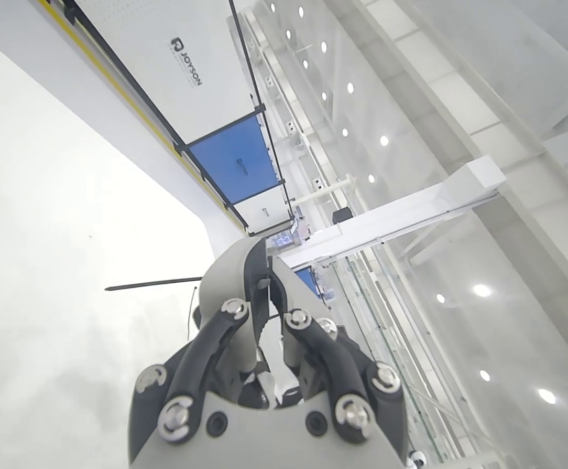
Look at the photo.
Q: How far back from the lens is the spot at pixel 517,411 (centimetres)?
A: 321.9 centimetres
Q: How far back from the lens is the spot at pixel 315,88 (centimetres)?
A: 489.6 centimetres
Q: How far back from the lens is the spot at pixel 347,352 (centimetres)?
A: 7.6 centimetres
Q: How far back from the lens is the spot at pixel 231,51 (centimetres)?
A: 137.8 centimetres
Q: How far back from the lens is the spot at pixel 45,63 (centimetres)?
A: 85.7 centimetres
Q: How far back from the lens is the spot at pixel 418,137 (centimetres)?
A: 349.1 centimetres
